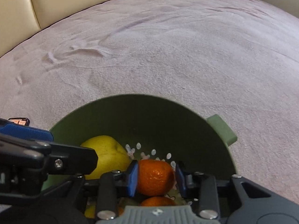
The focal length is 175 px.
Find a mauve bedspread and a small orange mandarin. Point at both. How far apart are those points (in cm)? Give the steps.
Mauve bedspread: at (206, 49), depth ~ 38.3 cm
Small orange mandarin: at (156, 177), depth ~ 14.0 cm
Gap in the image plane ~ 25.6 cm
Depth gap = 38.3 - 14.0 = 24.3 cm
Total distance = sqrt(gap in the image plane**2 + depth gap**2) = sqrt(25.6**2 + 24.3**2) = 35.3 cm
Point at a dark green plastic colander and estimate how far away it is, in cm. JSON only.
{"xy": [146, 120], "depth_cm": 19.3}
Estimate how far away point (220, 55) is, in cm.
36.4
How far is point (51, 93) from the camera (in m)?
0.31
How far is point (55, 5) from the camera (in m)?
0.60
